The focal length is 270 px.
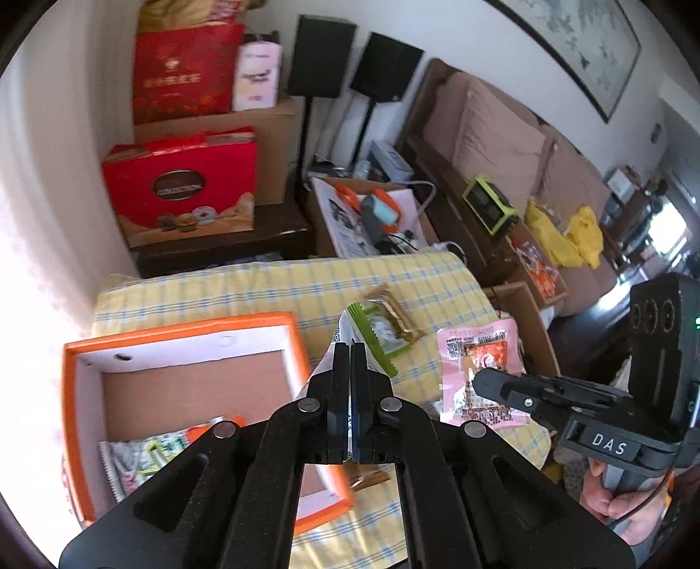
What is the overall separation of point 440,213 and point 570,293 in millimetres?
783

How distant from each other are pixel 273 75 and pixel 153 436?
0.653 metres

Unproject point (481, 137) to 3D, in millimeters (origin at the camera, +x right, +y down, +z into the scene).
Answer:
(462, -501, 759)

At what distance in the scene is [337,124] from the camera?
2.931 feet

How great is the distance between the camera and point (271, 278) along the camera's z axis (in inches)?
13.32

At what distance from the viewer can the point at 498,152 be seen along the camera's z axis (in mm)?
790

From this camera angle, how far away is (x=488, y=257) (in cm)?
58.3

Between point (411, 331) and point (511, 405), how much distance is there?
207 mm

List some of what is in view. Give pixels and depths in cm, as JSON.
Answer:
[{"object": "sofa", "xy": [503, 131], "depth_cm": 76.0}, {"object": "pink packet", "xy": [477, 350], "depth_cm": 15.9}, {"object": "open orange box", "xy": [175, 332], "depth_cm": 19.7}]

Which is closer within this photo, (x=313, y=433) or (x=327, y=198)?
(x=313, y=433)

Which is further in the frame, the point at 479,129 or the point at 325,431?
the point at 479,129

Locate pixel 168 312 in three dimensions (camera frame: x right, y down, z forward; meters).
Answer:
(-0.218, 0.037, 0.273)

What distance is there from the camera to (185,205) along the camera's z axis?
479 mm

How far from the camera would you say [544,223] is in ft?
3.003

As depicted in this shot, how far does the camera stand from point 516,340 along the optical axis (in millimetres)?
149

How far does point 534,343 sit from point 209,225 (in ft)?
2.753

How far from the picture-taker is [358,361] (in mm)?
102

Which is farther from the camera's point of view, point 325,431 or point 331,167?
point 331,167
